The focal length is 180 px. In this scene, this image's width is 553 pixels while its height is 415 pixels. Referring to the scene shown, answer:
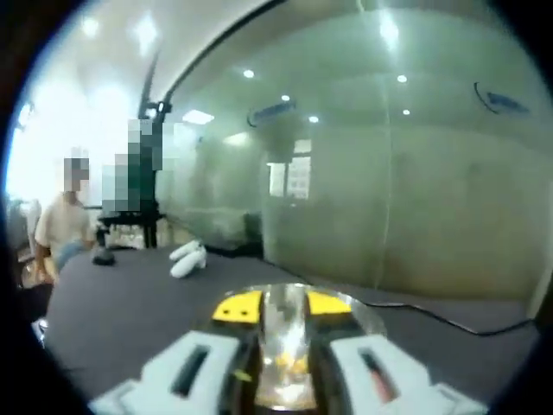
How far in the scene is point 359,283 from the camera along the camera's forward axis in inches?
17.27

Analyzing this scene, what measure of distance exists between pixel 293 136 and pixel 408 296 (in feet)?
1.851

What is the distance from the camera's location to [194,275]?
43.1 cm

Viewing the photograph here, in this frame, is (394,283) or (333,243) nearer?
(394,283)

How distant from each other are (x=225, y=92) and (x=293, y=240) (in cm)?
84.3

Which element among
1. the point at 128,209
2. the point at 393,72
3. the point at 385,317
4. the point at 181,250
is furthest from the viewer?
the point at 128,209

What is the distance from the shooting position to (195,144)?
3.387ft

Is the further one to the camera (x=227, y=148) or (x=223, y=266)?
(x=227, y=148)

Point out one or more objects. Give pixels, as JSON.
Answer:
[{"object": "black cable", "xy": [449, 322]}, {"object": "bowl", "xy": [285, 333]}, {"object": "person", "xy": [60, 226]}]

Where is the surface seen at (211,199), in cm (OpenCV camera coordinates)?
(-37.9, -5.5, 88.5)

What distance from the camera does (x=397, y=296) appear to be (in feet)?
1.094

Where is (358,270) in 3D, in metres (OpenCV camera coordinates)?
(0.197, 0.162, 0.440)

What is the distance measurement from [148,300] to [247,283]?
0.828 ft

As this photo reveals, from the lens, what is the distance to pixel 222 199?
2.677 ft

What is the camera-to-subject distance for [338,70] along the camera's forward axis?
42.5 cm

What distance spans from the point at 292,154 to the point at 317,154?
9.0 cm

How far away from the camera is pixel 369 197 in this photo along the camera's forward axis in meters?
0.418

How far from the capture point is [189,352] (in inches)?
1.73
